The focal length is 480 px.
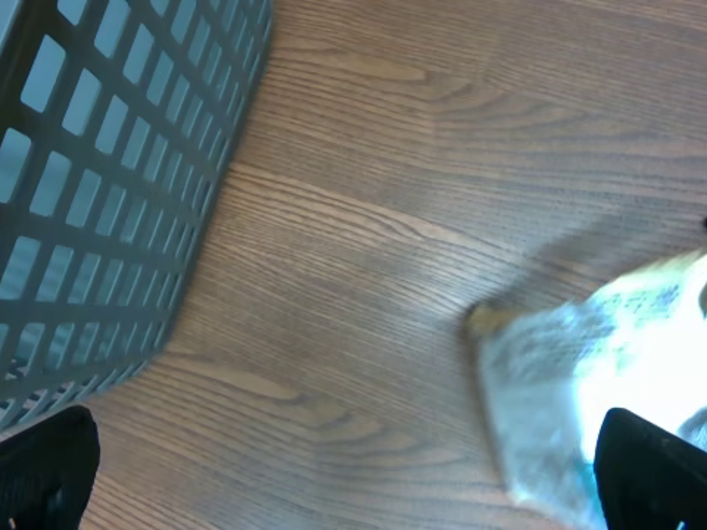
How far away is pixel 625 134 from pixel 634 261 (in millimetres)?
101

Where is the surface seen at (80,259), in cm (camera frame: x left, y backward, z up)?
(13.1, -22.4, 0.2)

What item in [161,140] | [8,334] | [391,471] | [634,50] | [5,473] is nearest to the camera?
[5,473]

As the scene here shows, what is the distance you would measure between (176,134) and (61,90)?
0.097 meters

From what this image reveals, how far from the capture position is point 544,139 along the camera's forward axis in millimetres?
386

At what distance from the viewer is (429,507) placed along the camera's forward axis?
35.6 cm

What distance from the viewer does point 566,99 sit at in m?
0.389

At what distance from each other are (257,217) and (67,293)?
19.4 cm

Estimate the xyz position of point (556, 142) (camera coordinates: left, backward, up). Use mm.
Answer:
(-161, -385, 98)

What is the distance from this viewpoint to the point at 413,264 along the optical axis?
38.2 centimetres

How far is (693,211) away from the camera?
1.204 feet

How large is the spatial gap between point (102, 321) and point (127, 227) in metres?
0.055

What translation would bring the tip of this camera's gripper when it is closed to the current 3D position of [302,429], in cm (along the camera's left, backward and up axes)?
(3.6, -27.8, -9.4)

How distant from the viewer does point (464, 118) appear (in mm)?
395

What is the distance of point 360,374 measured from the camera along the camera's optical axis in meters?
0.374

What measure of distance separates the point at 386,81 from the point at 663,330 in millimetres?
295

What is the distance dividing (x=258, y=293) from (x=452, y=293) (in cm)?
15.6

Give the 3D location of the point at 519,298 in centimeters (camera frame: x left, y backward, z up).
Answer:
(-12.7, -37.0, -2.5)

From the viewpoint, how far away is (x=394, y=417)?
0.367 metres

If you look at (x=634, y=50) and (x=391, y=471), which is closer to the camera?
(x=391, y=471)

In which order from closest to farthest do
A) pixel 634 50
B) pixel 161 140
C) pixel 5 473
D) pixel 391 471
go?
pixel 5 473
pixel 161 140
pixel 391 471
pixel 634 50

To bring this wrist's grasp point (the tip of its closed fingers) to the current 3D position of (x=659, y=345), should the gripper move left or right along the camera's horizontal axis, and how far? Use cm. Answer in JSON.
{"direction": "right", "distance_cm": 12.7}

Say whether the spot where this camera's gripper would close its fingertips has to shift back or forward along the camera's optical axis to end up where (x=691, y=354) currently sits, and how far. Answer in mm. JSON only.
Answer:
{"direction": "forward", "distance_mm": 95}

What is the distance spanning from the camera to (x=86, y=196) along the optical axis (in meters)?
0.215

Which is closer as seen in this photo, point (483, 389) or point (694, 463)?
point (694, 463)

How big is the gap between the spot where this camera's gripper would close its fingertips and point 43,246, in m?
0.168
